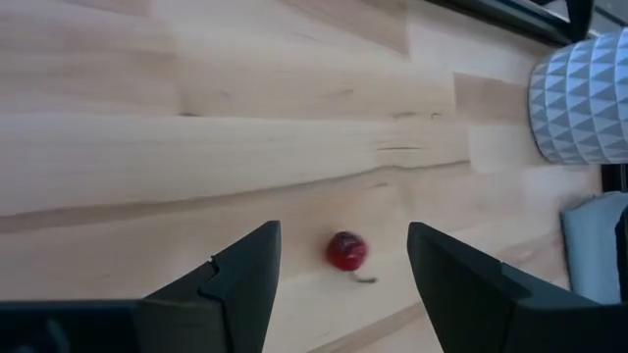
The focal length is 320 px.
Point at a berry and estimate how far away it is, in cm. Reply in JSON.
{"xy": [345, 251], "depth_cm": 17.9}
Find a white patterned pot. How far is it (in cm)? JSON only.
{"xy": [579, 98], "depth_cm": 29.6}
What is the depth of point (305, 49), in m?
0.186
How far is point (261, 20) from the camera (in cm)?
17.1
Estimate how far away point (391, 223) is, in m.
0.219
